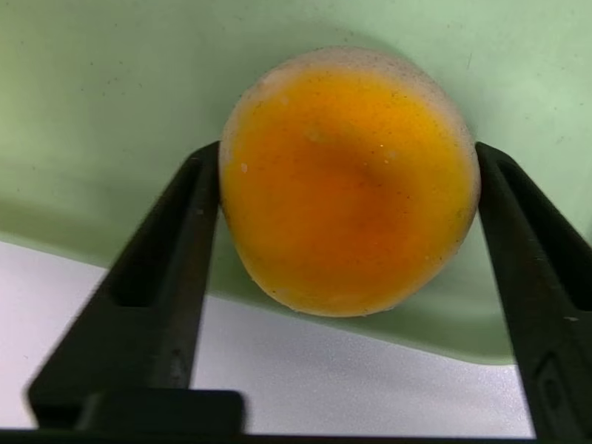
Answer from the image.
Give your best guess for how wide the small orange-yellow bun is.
The real width of the small orange-yellow bun is roughly 6.0 centimetres.
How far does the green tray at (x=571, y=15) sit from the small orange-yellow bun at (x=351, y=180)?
From the small orange-yellow bun at (x=351, y=180) to the green tray at (x=571, y=15) it is 7.7 centimetres.
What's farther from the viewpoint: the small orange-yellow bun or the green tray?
Of the pair the small orange-yellow bun and the green tray, the one farther out is the green tray.
